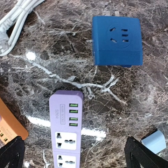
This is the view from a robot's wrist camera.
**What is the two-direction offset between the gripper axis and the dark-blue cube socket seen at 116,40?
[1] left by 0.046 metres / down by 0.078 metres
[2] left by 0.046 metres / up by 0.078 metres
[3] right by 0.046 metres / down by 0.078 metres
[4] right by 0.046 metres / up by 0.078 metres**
4

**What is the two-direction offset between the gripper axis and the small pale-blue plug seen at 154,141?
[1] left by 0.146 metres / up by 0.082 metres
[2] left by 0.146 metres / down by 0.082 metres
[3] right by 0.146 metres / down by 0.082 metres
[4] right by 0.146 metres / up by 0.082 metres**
3

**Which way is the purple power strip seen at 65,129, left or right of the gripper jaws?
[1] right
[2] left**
2

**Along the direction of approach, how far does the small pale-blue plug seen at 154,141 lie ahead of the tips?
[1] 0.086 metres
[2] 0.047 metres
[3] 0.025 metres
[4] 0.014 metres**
2

